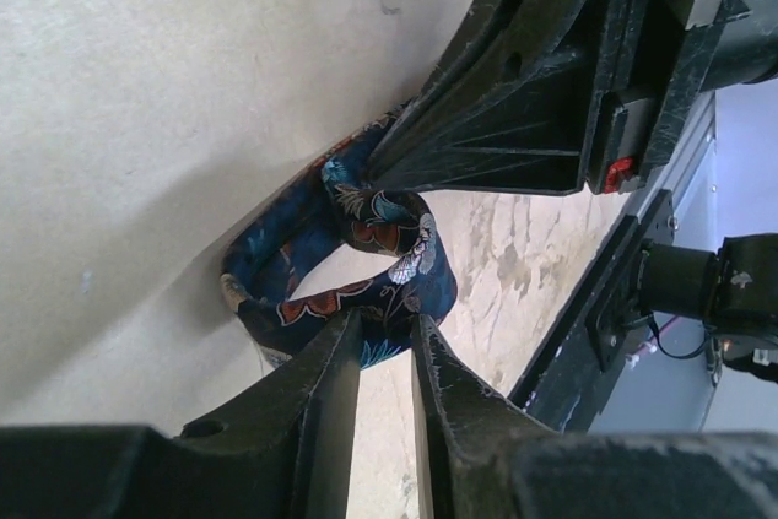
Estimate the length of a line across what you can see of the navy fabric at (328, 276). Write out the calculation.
True size ≈ 6.6 cm
Edges: (248, 332), (428, 208)
Size in the image = √((428 - 248)² + (332 - 208)²) = 219 px
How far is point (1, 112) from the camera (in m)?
0.130
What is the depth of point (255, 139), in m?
0.185
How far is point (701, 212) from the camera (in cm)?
68.2
